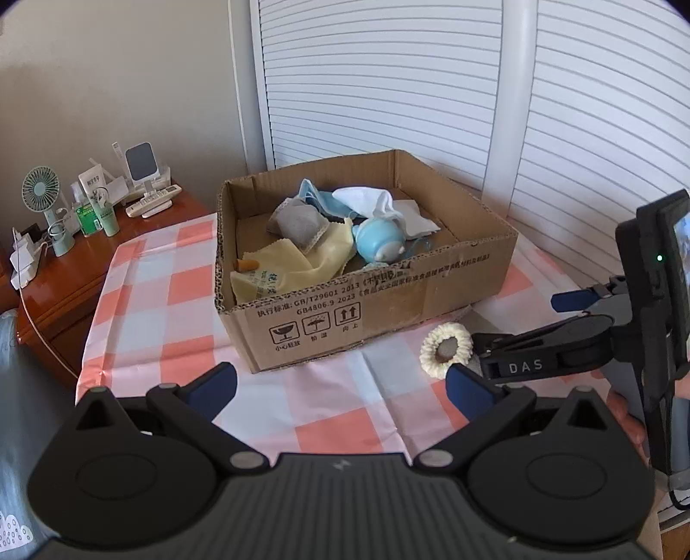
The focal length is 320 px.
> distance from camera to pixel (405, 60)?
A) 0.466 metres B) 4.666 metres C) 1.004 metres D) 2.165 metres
A)
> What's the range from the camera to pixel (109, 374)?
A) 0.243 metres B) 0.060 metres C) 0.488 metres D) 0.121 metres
A)
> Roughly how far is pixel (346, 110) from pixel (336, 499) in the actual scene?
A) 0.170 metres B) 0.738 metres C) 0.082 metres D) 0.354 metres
B)
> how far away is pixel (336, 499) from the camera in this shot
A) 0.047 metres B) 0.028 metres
A)
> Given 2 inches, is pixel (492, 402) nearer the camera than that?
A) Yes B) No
B)
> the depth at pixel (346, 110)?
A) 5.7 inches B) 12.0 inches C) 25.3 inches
C)
